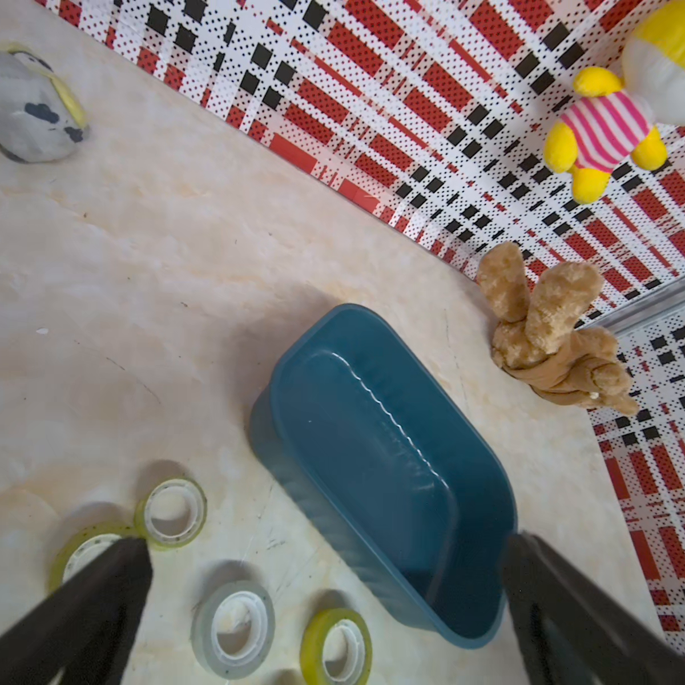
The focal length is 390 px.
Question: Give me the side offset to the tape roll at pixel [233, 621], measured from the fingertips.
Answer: Left 5.7cm.

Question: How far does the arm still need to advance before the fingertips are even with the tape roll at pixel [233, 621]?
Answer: 8.1cm.

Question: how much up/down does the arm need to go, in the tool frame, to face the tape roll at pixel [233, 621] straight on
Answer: Down 17.5cm.

